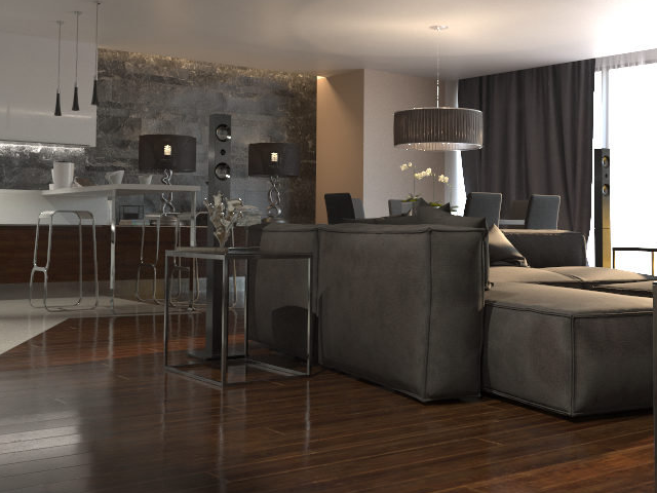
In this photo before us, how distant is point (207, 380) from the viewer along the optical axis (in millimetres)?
3999

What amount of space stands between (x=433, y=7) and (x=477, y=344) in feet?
14.6

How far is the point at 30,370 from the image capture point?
434 cm

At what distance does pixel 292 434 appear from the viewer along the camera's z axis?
301 centimetres

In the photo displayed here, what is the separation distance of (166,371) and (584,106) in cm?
686

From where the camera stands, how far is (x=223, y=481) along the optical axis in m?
2.47

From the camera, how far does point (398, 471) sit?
255cm

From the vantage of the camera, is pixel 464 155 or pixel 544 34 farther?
pixel 464 155

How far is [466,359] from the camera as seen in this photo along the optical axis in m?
3.51

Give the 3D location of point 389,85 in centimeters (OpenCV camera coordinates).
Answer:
(72, -188, 1045)

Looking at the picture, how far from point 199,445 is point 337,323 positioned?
4.34 feet

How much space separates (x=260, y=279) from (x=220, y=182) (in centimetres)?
61

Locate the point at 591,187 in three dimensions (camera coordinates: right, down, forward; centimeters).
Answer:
(290, -65, 979)

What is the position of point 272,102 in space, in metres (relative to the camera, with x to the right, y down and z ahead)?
(-0.66, -1.71, 10.65)

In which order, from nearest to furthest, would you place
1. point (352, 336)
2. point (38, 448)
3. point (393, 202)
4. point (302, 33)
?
point (38, 448)
point (352, 336)
point (302, 33)
point (393, 202)

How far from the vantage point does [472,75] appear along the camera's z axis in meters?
10.6

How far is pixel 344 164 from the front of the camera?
10.5m

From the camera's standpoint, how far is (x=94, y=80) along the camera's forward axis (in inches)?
288

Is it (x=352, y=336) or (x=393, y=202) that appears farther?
(x=393, y=202)

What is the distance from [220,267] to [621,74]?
644 cm

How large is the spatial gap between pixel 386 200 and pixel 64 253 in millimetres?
3701

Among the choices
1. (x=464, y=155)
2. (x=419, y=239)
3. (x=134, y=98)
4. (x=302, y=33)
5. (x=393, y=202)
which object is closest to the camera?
(x=419, y=239)

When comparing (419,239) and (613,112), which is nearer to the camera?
(419,239)
